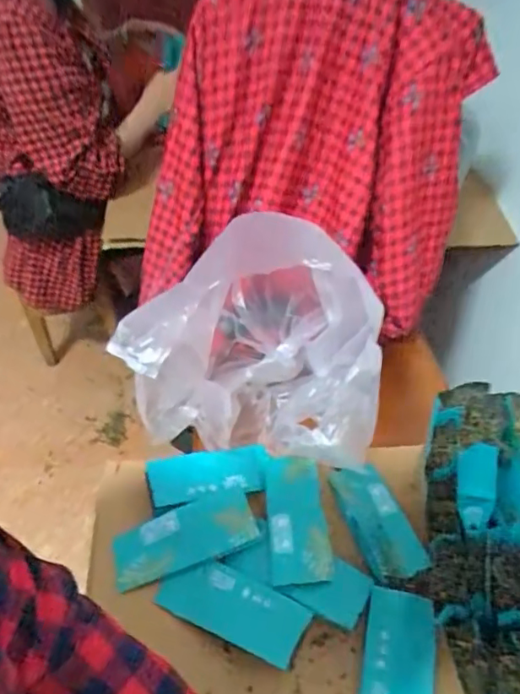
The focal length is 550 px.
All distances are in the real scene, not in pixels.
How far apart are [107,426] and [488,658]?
1149 millimetres

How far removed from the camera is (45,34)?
0.948m

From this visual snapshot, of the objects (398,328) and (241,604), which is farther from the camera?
(398,328)

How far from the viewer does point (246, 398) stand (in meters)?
0.834

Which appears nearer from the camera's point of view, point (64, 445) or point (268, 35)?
point (268, 35)

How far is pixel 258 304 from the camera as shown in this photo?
927mm

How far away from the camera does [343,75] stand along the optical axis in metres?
0.865

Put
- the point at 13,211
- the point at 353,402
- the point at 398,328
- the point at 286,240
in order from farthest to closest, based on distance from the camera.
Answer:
the point at 13,211
the point at 398,328
the point at 286,240
the point at 353,402

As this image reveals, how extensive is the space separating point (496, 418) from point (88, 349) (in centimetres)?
135.8

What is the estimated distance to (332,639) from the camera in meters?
0.471

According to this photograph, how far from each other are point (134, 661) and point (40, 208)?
1.039 metres

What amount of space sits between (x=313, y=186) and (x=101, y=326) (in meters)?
0.848

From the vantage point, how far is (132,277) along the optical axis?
1.669 metres

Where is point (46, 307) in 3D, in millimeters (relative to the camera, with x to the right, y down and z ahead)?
(-515, -95, 1322)

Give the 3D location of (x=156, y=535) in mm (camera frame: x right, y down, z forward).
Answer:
(-97, 176, 510)

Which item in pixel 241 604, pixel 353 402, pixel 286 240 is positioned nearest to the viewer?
pixel 241 604

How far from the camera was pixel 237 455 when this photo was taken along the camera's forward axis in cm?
57.9

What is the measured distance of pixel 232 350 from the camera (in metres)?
0.916

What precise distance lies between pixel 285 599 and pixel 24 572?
0.779ft

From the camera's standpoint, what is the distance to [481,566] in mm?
397

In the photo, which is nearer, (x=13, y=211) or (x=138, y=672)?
(x=138, y=672)

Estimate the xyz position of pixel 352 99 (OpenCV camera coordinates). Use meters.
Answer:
(0.149, -0.399, 0.881)

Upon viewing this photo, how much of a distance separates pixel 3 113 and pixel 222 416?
73.7cm
